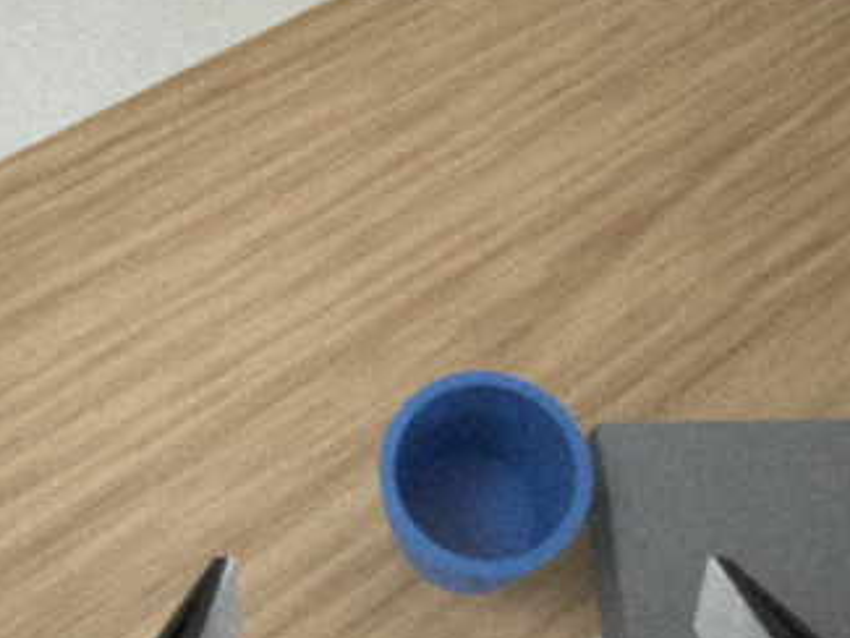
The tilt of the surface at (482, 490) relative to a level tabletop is 0°.
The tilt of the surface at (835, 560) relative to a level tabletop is 0°.
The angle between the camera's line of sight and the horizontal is 61°.
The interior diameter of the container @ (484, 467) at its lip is 39 millimetres.
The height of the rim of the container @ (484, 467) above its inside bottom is 45 millimetres.
